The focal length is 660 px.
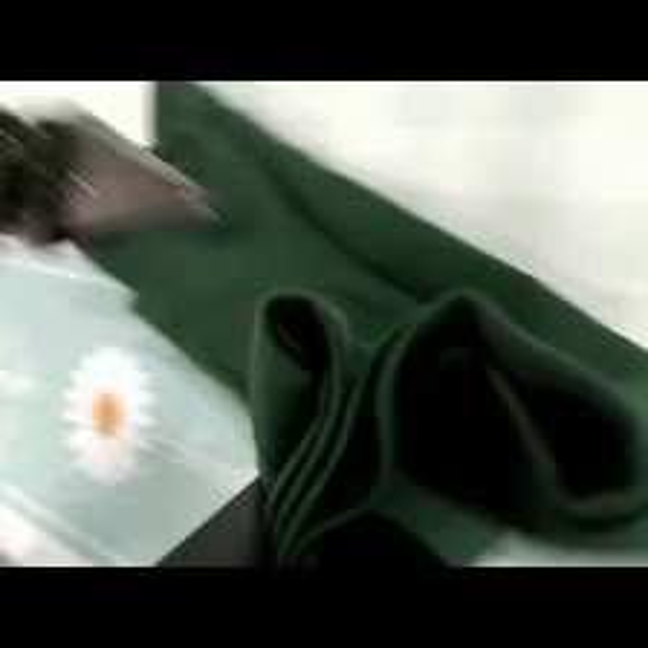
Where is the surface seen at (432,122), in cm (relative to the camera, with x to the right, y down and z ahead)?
(9.4, -14.7, 41.2)

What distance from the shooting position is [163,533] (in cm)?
54.6

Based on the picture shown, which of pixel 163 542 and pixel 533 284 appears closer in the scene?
pixel 533 284

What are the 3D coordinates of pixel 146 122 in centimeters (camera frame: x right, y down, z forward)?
(-11.8, -20.8, 58.1)

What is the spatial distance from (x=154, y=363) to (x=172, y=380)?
2.6 centimetres

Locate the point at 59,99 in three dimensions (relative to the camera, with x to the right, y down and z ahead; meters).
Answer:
(-0.224, -0.263, 0.672)

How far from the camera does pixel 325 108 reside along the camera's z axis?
0.461 meters

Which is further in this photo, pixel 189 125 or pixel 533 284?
pixel 189 125

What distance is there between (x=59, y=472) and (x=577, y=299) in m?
0.486

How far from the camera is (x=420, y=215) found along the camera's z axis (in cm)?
41.5

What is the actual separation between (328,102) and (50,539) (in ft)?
1.535

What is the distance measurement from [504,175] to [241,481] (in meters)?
0.278

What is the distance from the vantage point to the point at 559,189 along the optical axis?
36.4 cm

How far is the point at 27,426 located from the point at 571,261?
0.535 metres

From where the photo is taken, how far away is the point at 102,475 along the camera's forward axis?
59.9cm

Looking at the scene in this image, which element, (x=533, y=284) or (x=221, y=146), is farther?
(x=221, y=146)

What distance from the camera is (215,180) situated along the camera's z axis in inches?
19.88

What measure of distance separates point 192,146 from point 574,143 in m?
0.284

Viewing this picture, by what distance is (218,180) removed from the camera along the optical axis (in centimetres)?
50.3

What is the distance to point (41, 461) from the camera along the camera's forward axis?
2.149 feet

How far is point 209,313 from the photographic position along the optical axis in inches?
20.01
